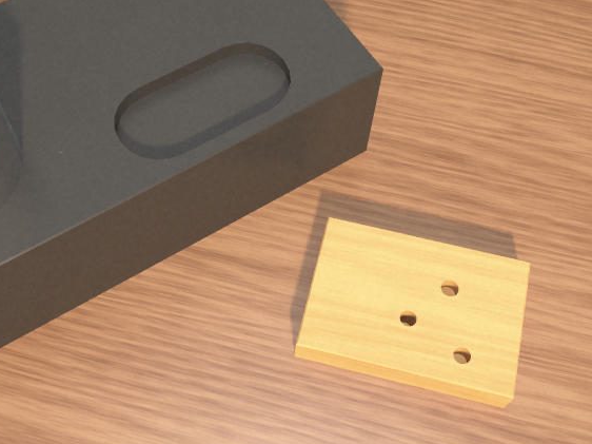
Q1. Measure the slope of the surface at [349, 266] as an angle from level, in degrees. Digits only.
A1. 0

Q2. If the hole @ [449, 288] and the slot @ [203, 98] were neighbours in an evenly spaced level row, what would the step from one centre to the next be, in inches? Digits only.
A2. 4

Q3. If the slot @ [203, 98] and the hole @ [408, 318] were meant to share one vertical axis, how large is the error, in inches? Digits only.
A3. 3

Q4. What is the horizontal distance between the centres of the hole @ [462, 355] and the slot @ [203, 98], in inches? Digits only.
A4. 4

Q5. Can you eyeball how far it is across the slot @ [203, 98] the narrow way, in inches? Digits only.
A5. 1

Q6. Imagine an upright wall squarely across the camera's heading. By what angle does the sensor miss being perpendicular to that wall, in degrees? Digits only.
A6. 28

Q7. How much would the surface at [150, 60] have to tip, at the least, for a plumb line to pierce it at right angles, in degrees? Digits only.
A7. 0

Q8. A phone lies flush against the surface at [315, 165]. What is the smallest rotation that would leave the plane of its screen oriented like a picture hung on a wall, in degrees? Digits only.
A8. 0

